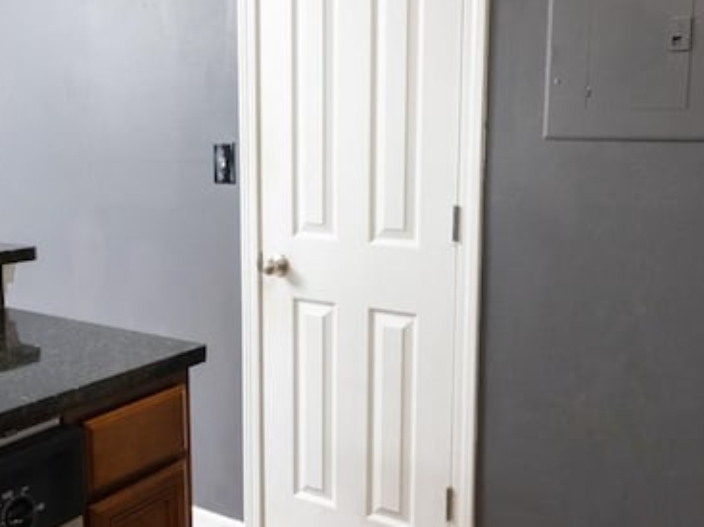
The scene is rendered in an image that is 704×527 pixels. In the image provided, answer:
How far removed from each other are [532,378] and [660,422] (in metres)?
0.29

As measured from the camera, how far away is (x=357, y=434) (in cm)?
235

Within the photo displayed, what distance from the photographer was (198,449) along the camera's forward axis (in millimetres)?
2661

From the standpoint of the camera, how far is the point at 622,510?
201cm

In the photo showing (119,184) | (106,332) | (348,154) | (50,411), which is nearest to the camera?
(50,411)

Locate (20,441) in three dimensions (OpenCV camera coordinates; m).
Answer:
(-0.46, 0.25, 1.12)

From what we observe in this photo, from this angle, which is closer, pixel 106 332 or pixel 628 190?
pixel 106 332

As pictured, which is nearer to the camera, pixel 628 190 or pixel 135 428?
pixel 135 428

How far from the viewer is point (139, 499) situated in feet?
4.34

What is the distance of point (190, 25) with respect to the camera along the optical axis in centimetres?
243

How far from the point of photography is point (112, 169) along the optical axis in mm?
2664

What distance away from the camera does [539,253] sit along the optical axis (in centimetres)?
201

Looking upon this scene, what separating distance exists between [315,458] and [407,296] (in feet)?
1.93

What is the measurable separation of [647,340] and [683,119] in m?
0.49

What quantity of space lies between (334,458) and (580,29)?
1.31 meters

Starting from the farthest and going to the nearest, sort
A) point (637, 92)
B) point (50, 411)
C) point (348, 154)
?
1. point (348, 154)
2. point (637, 92)
3. point (50, 411)

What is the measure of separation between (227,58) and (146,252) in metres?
0.69

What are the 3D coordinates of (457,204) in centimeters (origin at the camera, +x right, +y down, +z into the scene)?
(26, -15, 209)

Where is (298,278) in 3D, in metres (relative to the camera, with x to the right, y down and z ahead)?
(-0.15, 0.04, 2.37)

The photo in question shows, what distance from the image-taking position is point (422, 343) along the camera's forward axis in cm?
221

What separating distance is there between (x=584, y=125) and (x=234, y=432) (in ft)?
4.52

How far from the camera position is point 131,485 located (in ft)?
4.31

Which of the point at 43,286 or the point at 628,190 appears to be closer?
the point at 628,190
